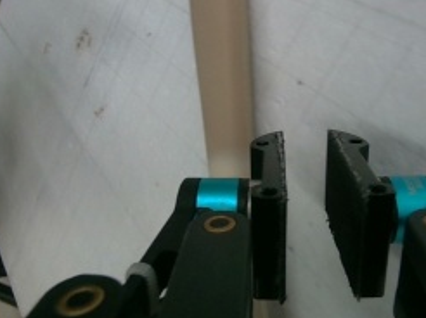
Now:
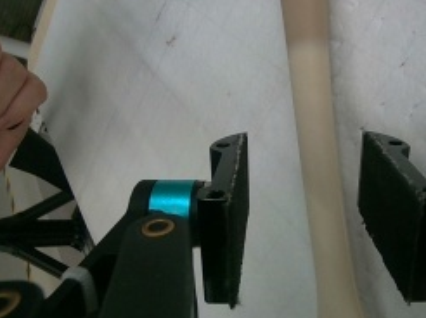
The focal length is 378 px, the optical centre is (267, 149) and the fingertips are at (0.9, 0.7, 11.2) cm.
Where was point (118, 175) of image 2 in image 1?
[49, 255]
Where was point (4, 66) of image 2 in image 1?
out of view
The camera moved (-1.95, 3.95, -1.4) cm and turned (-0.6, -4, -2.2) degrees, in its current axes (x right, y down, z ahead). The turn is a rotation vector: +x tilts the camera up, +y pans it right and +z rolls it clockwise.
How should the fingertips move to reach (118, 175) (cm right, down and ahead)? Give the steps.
In image 1: (49, 255)
Lens distortion: small
Without the rotation = (49, 255) rotated by (0.6, 4, 2.2) degrees = (80, 239)
Shift in y = 239 - 175 = 64 px
Pixels from centre = 239 - 149 = 90 px
Depth = (focal length · move down - pixels from centre · move ahead) / shift = (378 · 3.95 - 90 · (-1.4)) / 64 = (1493.1 - (-126)) / 64 = 1619.1 / 64 = 25.3 cm
Right of the camera = (x - centre x) · depth / focal length = (118 - 267) · 25.3 / 378 = -10.0 cm
Down from the camera = (y - centre y) · depth / focal length = (175 - 149) · 25.3 / 378 = 1.7 cm
From the fingertips = (right, down, depth) - fingertips = (-10.0, 1.7, 25.3) - (0.9, 0.7, 11.2) = (-10.9, 1.0, 14.1) cm
Between the fingers? no
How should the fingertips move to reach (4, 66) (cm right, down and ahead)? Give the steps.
In image 1: out of view, so can't triangulate
Estimated depth ≈ 22.3 cm
Right of the camera ≈ -15.7 cm
Down from the camera ≈ -5.0 cm
From the fingertips = (right, down, depth) - fingertips = (-15.7, -5.0, 22.3) - (0.9, 0.7, 11.2) = (-16.6, -5.7, 11.1) cm
Between the fingers? no
